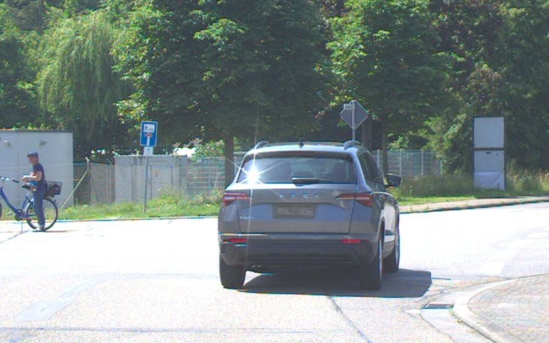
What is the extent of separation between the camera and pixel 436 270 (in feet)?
82.8

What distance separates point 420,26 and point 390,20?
1.05 m

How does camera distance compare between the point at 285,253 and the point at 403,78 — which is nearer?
the point at 285,253

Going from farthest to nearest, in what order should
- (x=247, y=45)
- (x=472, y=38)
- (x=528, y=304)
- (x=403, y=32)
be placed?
(x=472, y=38) > (x=403, y=32) > (x=247, y=45) > (x=528, y=304)

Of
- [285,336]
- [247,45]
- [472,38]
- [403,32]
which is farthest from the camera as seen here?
[472,38]

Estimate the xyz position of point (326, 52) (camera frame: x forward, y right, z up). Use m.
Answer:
(61.36, 1.52, 3.50)

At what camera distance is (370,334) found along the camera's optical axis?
1737 centimetres

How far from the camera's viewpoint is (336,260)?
71.3ft

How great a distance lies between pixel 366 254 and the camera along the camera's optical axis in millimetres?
21632

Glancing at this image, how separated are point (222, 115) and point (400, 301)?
1596 inches

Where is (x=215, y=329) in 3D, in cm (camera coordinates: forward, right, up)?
(1768, -51, -134)

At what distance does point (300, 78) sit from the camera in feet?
200

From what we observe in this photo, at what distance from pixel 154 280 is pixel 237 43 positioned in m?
36.7

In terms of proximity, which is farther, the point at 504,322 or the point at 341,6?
the point at 341,6

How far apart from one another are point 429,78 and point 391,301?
44.5 m

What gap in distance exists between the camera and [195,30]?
6035cm

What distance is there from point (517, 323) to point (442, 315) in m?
1.99

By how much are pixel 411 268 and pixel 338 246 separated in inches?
135

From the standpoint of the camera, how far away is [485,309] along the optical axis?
19.7 m

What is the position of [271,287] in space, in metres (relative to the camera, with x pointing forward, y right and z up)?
(22.79, -0.03, -1.27)

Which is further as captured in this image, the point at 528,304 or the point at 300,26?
the point at 300,26

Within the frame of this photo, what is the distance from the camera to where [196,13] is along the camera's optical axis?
6069 cm

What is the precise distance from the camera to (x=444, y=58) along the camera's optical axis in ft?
215
